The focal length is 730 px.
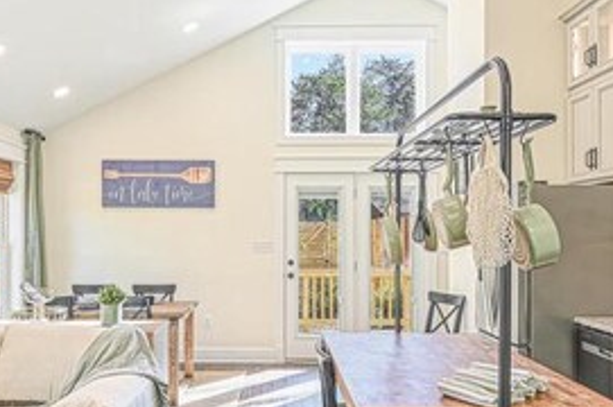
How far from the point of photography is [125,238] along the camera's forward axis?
303 inches

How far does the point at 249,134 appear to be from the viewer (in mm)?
7796

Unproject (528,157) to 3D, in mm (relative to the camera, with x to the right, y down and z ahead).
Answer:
(645, -132, 2213)

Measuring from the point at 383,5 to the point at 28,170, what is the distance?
4046mm

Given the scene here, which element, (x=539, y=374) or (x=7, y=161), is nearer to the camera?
(x=539, y=374)

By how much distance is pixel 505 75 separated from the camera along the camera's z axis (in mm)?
2127

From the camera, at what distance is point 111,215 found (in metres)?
7.71

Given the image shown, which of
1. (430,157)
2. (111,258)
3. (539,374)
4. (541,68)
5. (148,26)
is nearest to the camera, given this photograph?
(539,374)

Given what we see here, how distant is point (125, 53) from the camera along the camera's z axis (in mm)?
6531

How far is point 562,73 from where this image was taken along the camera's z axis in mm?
5151

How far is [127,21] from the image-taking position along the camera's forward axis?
19.1 ft

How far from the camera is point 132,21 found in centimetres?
586

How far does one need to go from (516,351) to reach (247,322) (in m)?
4.16

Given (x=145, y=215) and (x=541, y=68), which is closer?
(x=541, y=68)

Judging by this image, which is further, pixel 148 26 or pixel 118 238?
pixel 118 238

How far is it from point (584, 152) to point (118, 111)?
15.9 feet

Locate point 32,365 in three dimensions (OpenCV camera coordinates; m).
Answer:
(-1.50, 0.88, 3.88)

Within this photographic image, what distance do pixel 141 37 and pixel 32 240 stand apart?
2405 mm

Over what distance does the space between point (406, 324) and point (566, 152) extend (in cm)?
320

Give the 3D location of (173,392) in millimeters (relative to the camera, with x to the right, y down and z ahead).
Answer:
(-1084, 1526, 5788)

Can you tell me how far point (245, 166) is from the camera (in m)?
7.78

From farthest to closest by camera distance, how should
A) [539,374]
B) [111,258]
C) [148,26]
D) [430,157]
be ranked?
[111,258] → [148,26] → [430,157] → [539,374]

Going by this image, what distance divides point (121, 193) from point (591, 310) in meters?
5.08
